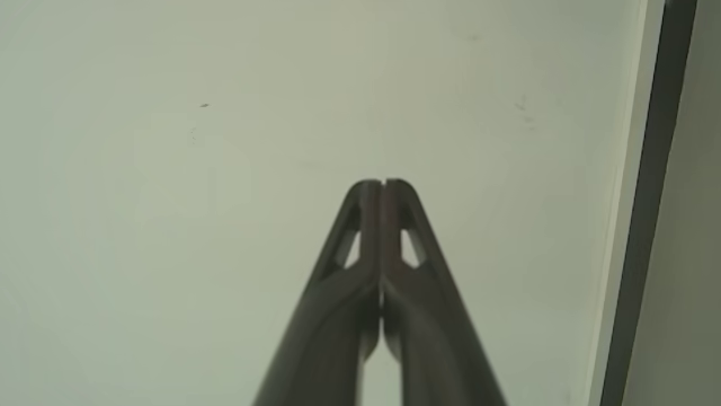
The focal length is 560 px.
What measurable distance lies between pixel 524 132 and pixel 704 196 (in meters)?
0.23

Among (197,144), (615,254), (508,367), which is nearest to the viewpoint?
(197,144)

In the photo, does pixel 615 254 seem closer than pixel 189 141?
No

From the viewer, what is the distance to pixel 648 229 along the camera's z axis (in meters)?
0.72

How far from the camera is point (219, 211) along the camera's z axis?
694 millimetres

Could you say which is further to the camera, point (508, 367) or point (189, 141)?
point (508, 367)

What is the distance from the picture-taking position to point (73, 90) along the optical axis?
616 millimetres

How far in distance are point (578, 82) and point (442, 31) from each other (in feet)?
0.58

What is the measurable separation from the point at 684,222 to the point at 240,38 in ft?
1.91

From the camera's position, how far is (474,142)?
0.66m

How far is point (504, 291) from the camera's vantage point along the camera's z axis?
2.521 feet

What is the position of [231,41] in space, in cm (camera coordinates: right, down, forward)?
(-13.7, -17.4, 59.9)

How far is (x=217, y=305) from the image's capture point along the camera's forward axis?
0.76 m

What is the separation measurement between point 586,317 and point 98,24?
729mm

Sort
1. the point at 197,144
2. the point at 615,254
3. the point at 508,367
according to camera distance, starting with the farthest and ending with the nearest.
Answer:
the point at 508,367
the point at 615,254
the point at 197,144

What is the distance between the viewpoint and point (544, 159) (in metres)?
0.68

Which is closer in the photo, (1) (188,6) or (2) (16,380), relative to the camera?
(1) (188,6)

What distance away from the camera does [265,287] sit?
0.75m

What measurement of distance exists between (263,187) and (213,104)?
4.52 inches

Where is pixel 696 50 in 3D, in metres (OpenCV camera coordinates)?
(0.394, -0.180, 0.612)

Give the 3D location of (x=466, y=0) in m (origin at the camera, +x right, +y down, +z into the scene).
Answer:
(0.115, -0.220, 0.585)

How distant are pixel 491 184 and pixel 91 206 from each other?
484 mm

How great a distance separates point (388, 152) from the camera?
2.187 ft
